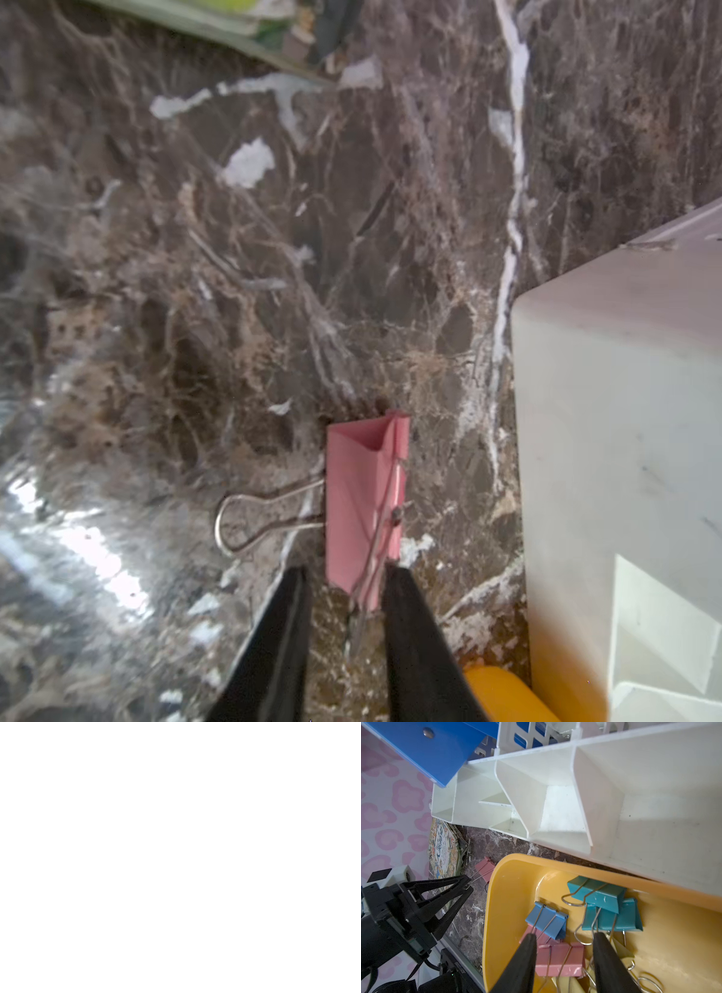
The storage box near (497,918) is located 12.0 centimeters from the end effector's fingertips.
